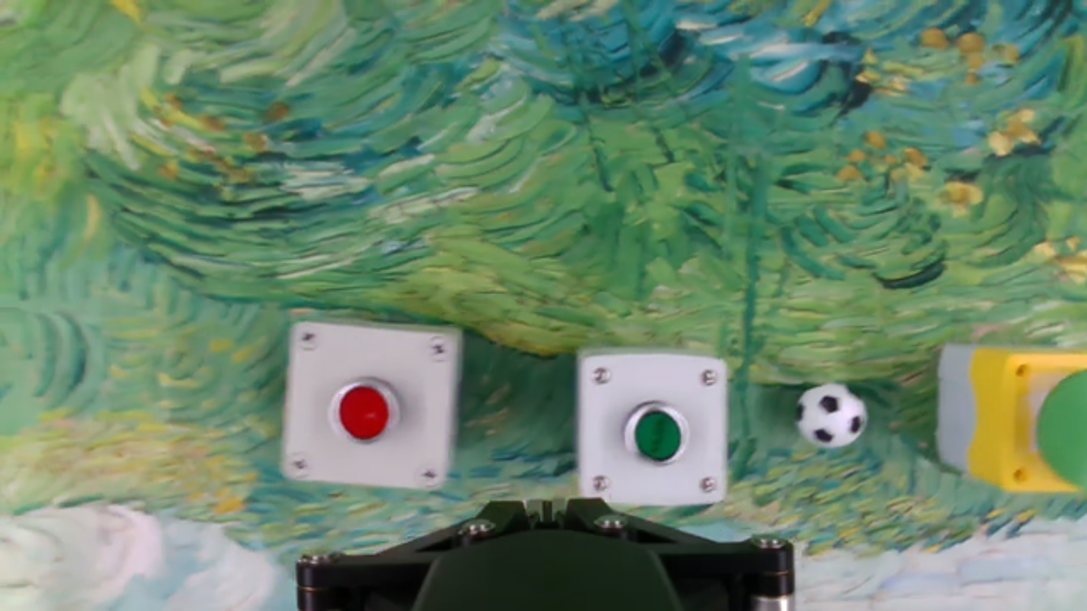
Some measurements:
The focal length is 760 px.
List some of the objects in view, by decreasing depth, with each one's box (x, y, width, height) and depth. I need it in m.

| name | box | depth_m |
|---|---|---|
| small soccer ball | [797, 384, 71, 64] | 0.406 |
| yellow box with green button | [938, 345, 149, 147] | 0.381 |
| white box with red button | [577, 348, 152, 158] | 0.355 |
| white box with red button | [282, 321, 180, 168] | 0.339 |

